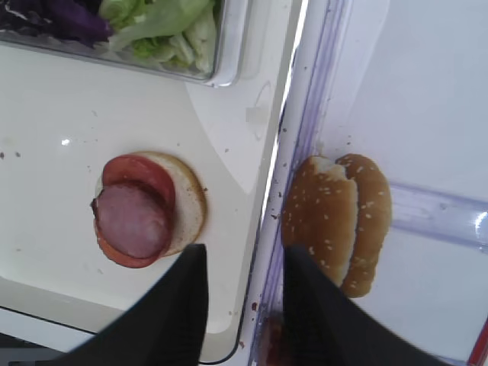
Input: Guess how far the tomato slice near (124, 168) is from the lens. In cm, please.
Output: Approx. 26.9 centimetres.
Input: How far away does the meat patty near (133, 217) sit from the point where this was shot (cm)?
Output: Approx. 26.7 centimetres.
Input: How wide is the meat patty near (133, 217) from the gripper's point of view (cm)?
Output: Approx. 5.9 centimetres.
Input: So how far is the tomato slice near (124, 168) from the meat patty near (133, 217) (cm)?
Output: Approx. 3.6 centimetres.
